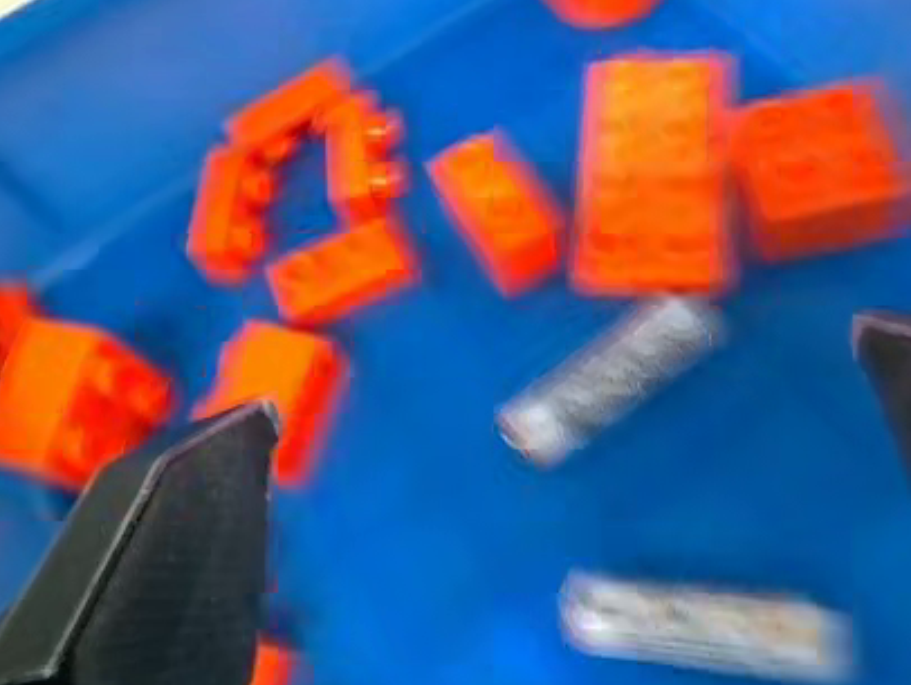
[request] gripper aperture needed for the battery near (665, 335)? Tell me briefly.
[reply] To grasp the battery near (665, 335), the gripper must open about 0.017 m.
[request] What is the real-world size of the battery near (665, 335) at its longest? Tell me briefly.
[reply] The overall length of the battery near (665, 335) works out to 0.054 m.
